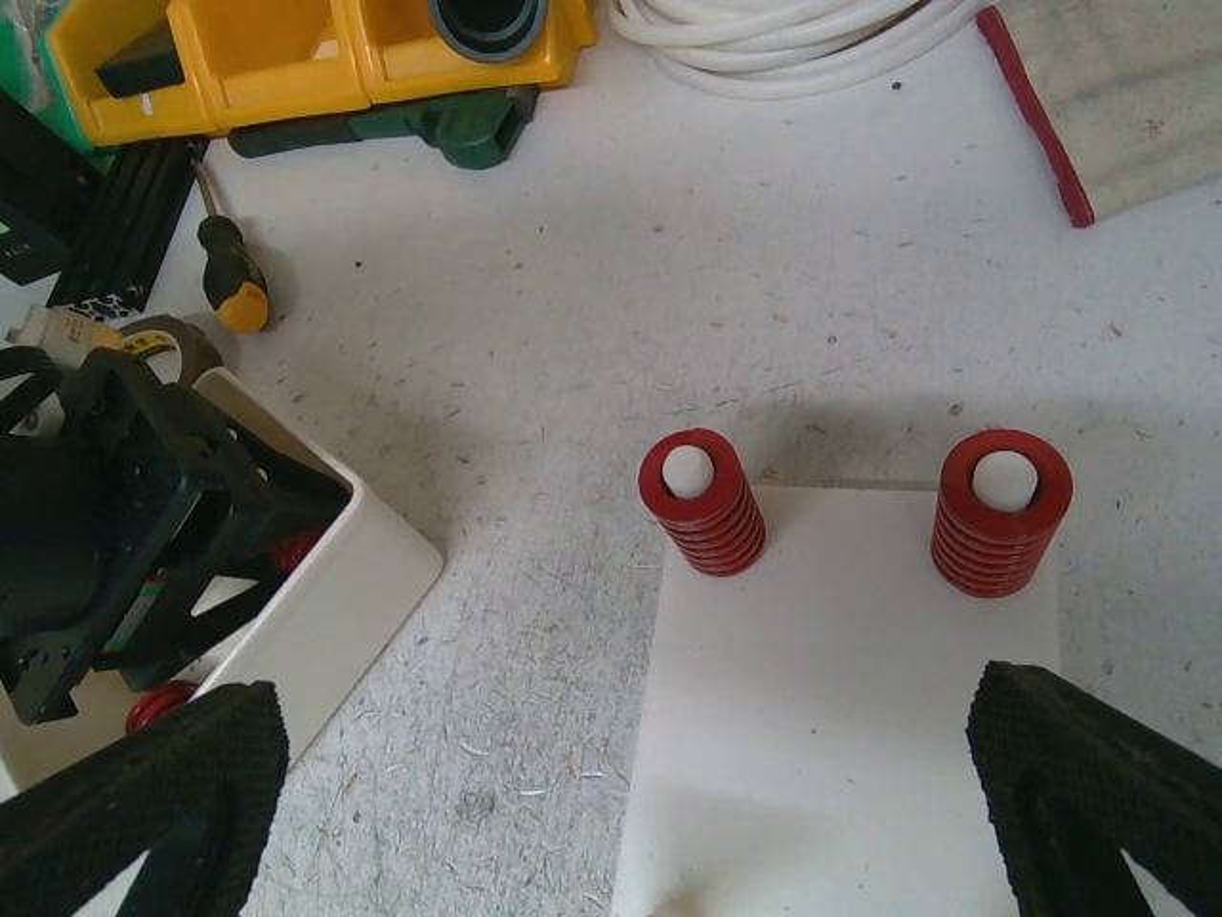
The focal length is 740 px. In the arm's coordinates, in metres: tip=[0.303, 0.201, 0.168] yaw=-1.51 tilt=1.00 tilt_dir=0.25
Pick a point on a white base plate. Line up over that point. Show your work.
White base plate: pixel (804, 774)
Going straight down, the gripper lands at: (761, 797)
Offset right in the image ≈ 0.013 m
Offset up in the image ≈ 0.006 m
Image right, in the arm's axes = (cos(yaw), sin(yaw)) = (cos(-1.51), sin(-1.51)) = (0.061, -0.998)
Image up, in the arm's axes = (-sin(yaw), cos(yaw)) = (0.998, 0.061)
Move = offset right × image right + offset up × image up = 0.013 × (0.061, -0.998) + 0.006 × (0.998, 0.061) = (0.007, -0.013) m
Goal = tip + move = (0.303, 0.201) + (0.007, -0.013) = (0.310, 0.188) m
Distance to move = √(0.007² + (-0.013)²) = 0.015 m
Lined up already (within 0.02 m)? 0.015 < 0.02, so yes
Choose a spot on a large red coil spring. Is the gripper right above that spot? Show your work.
Large red coil spring: pixel (718, 533)
Going straight down, the gripper lands at: (761, 797)
Offset right in the image ≈ -0.001 m
Offset up in the image ≈ 0.068 m
Image right, in the arm's axes = (cos(yaw), sin(yaw)) = (cos(-1.51), sin(-1.51)) = (0.061, -0.998)
Image up, in the arm's axes = (-sin(yaw), cos(yaw)) = (0.998, 0.061)
Move = offset right × image right + offset up × image up = -0.001 × (0.061, -0.998) + 0.068 × (0.998, 0.061) = (0.068, 0.005) m
Goal = tip + move = (0.303, 0.201) + (0.068, 0.005) = (0.371, 0.206) m
Distance to move = √(0.068² + 0.005²) = 0.068 m
Lined up (within 0.02 m)? 0.068 ≥ 0.02, so no
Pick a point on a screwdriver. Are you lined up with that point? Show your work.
Screwdriver: pixel (235, 285)
Going straight down, the gripper lands at: (761, 797)
Offset right in the image ≈ -0.249 m
Offset up in the image ≈ 0.249 m
Image right, in the arm's axes = (cos(yaw), sin(yaw)) = (cos(-1.51), sin(-1.51)) = (0.061, -0.998)
Image up, in the arm's axes = (-sin(yaw), cos(yaw)) = (0.998, 0.061)
Move = offset right × image right + offset up × image up = -0.249 × (0.061, -0.998) + 0.249 × (0.998, 0.061) = (0.233, 0.264) m
Goal = tip + move = (0.303, 0.201) + (0.233, 0.264) = (0.536, 0.465) m
Distance to move = √(0.233² + 0.264²) = 0.352 m
Lined up (within 0.02 m)? 0.352 ≥ 0.02, so no
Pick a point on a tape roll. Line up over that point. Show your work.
Tape roll: pixel (159, 335)
Going straight down, the gripper lands at: (761, 797)
Offset right in the image ≈ -0.307 m
Offset up in the image ≈ 0.237 m
Image right, in the arm's axes = (cos(yaw), sin(yaw)) = (cos(-1.51), sin(-1.51)) = (0.061, -0.998)
Image up, in the arm's axes = (-sin(yaw), cos(yaw)) = (0.998, 0.061)
Move = offset right × image right + offset up × image up = -0.307 × (0.061, -0.998) + 0.237 × (0.998, 0.061) = (0.218, 0.321) m
Goal = tip + move = (0.303, 0.201) + (0.218, 0.321) = (0.521, 0.522) m
Distance to move = √(0.218² + 0.321²) = 0.388 m
Lined up already (within 0.02 m)? 0.388 ≥ 0.02, so no
